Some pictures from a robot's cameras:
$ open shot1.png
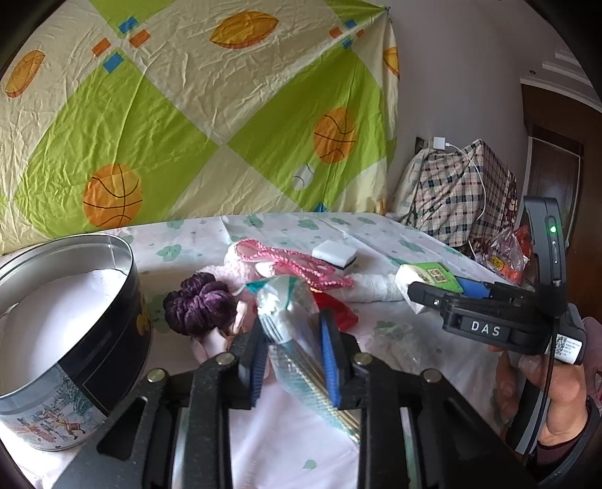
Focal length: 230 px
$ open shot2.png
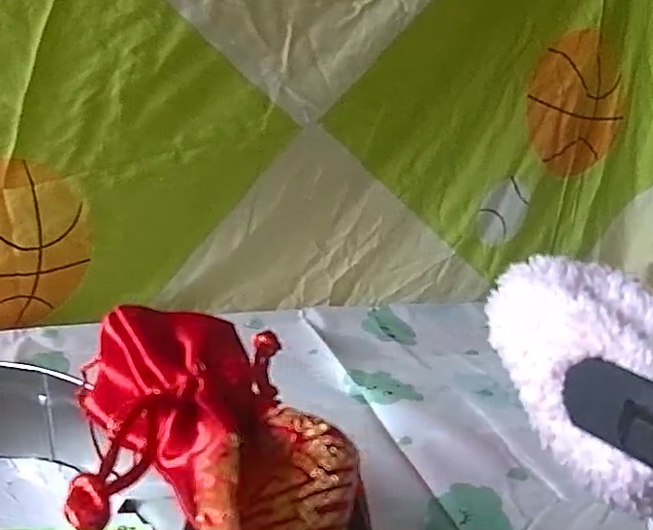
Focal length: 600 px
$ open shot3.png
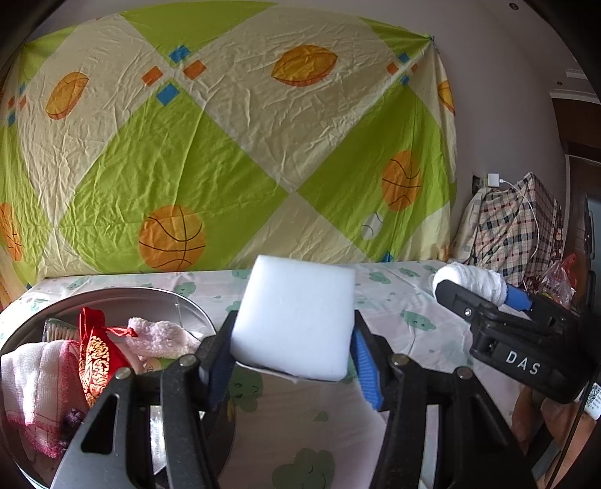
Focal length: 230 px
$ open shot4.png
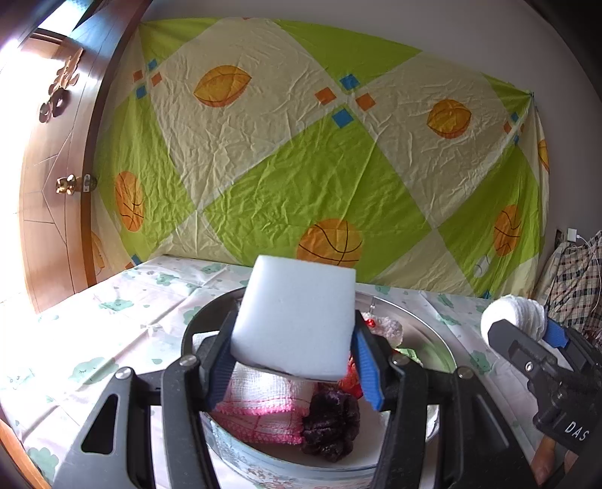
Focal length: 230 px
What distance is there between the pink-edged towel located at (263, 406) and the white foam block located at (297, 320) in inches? Approx. 3 inches
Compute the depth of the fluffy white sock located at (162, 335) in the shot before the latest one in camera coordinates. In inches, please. Approx. 7 inches
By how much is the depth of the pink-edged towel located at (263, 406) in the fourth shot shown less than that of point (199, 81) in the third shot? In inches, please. 7 inches
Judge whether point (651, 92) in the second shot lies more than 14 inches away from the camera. Yes
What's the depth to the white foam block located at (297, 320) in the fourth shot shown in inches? Approx. 4 inches
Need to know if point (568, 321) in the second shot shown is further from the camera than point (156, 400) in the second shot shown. Yes
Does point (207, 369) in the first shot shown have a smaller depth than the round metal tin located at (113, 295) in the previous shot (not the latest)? Yes
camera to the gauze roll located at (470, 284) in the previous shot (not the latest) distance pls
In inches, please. Approx. 5 inches
